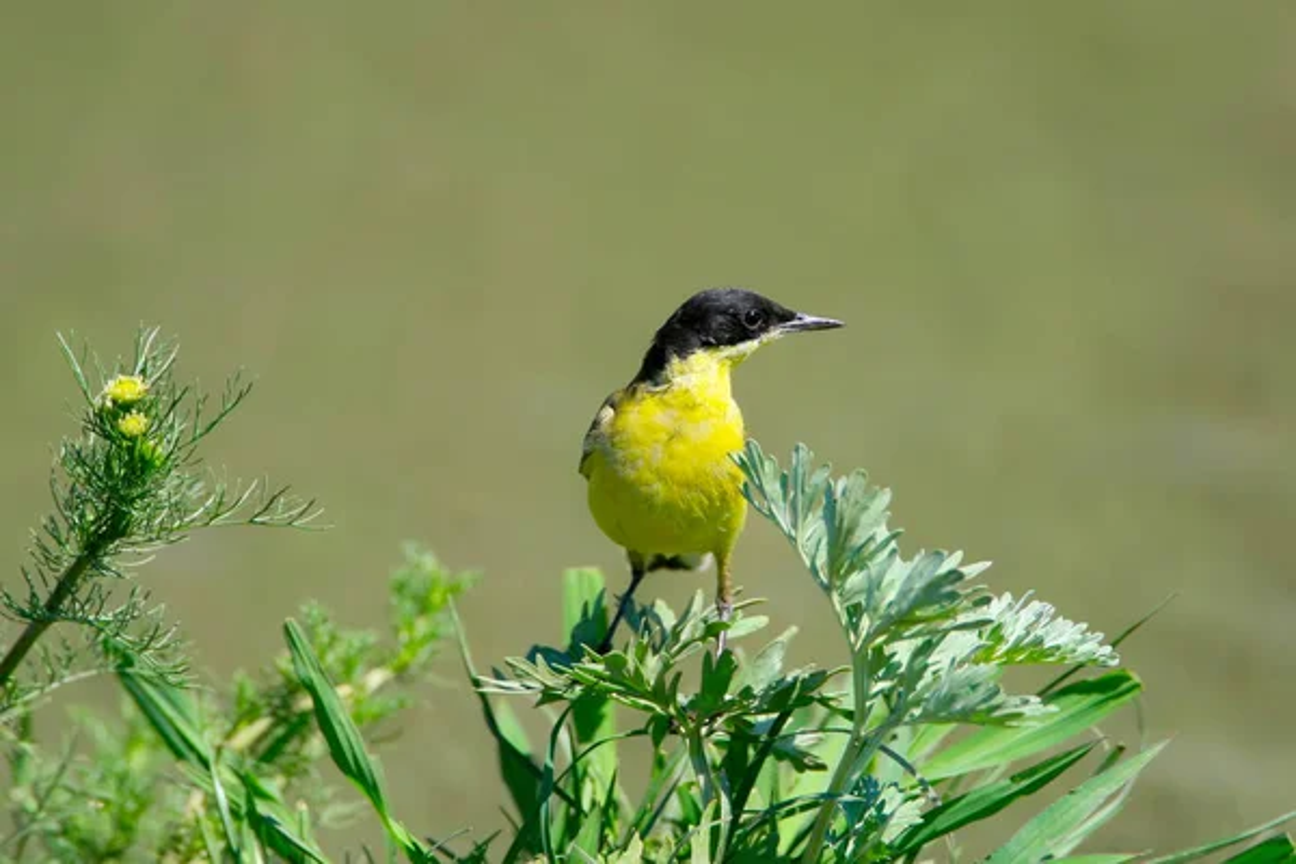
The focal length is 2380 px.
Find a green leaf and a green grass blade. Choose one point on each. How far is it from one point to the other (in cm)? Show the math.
Green leaf: at (1040, 733), depth ~ 50.2 cm
Green grass blade: at (506, 750), depth ~ 53.2 cm
Gap in the image plane ~ 11.5 cm
Depth gap = 53.2 - 50.2 = 3.0 cm
Distance = sqrt(gap in the image plane**2 + depth gap**2) = sqrt(11.5**2 + 3.0**2) = 11.9 cm
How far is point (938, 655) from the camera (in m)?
0.44
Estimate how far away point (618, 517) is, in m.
0.59
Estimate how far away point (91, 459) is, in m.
0.46
